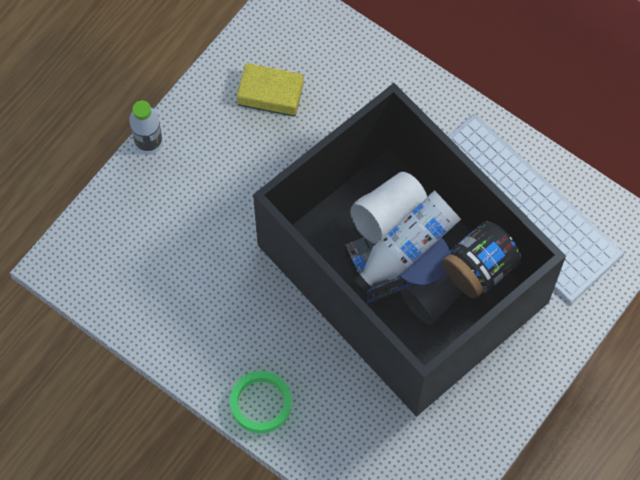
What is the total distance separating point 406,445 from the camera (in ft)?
9.258

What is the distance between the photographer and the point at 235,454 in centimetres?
351.8

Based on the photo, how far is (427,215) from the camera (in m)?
2.726

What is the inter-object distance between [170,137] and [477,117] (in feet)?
1.753

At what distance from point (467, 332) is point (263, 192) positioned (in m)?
0.391

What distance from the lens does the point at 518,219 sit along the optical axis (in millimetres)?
2735

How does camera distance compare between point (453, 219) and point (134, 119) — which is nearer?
point (453, 219)

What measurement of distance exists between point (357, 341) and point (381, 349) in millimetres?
99

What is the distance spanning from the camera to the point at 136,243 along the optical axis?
2.951 m

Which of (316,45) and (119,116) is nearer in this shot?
(316,45)

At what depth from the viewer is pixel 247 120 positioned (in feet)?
9.960

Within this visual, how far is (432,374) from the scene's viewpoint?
8.740ft

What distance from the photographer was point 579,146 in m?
3.448

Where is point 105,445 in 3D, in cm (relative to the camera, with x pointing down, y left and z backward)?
(41.6, 43.4, -352.5)

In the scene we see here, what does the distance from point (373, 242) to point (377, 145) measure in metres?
0.232

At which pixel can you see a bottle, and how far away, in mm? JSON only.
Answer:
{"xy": [145, 128], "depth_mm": 2921}

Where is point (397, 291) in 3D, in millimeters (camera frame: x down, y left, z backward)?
(84, -126, -2841)
